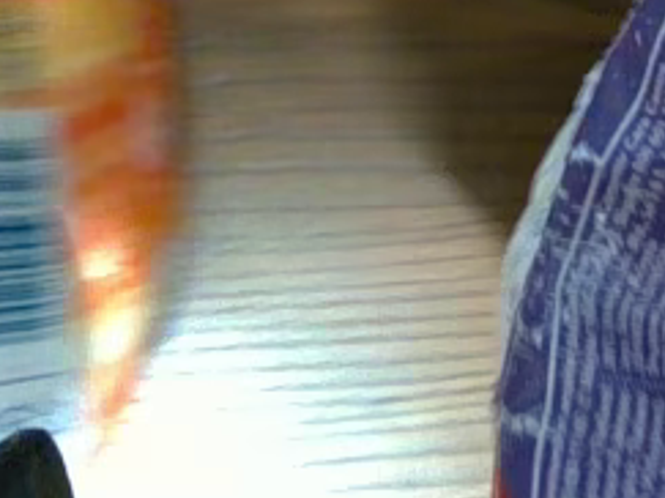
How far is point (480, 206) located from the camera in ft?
0.557

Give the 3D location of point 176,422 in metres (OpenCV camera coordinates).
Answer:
(-0.028, 0.032, 0.175)

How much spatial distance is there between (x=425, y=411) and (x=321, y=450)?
2.1 centimetres

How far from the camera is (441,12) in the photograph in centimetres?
16.2

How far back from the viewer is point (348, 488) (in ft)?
0.588

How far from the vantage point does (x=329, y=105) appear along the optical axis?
6.49 inches

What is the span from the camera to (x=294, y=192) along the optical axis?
168 mm

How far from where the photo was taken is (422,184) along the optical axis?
0.169 metres

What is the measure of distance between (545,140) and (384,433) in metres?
0.065

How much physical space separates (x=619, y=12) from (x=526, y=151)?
0.108 ft

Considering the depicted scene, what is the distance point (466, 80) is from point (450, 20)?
1.2 centimetres

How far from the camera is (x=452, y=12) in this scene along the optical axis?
16.2 centimetres

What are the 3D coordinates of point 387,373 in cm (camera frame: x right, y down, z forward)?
(1.1, 2.4, 17.5)

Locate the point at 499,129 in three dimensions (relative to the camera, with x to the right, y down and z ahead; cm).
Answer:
(3.2, -2.3, 16.7)

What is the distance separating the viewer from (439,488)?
0.180 m

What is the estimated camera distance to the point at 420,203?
169 mm
